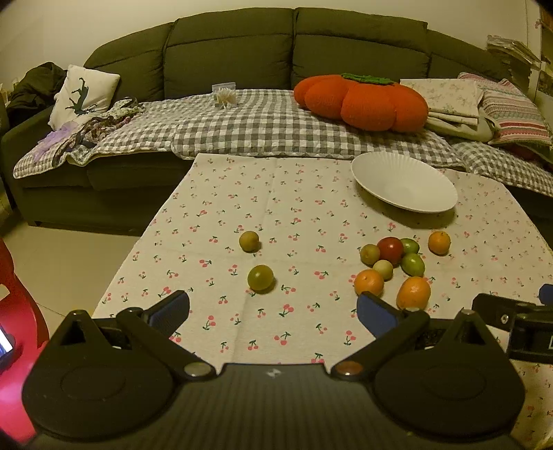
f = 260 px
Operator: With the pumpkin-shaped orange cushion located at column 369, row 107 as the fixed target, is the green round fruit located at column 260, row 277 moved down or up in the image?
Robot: up
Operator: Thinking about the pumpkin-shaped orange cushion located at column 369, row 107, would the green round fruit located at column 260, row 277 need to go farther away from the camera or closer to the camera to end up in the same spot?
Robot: farther
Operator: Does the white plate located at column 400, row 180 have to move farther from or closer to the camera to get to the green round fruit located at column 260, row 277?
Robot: closer
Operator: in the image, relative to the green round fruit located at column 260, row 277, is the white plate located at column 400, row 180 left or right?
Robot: right
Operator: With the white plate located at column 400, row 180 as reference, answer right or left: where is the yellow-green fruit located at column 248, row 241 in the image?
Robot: left
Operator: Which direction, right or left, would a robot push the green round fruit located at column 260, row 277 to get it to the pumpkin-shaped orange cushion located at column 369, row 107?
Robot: right
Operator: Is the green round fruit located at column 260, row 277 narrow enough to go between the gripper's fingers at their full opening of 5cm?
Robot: yes
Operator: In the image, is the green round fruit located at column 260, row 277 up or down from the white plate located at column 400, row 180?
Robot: down
